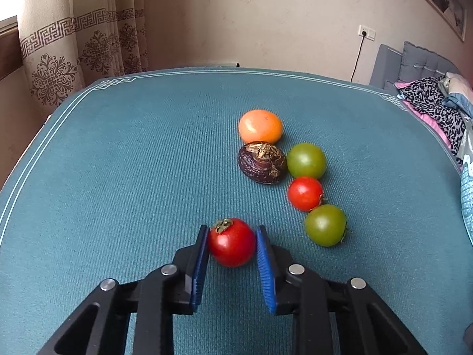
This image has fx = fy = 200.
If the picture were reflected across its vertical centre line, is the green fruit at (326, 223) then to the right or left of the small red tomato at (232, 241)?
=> Left.
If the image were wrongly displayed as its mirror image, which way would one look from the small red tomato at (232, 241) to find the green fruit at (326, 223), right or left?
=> Left.
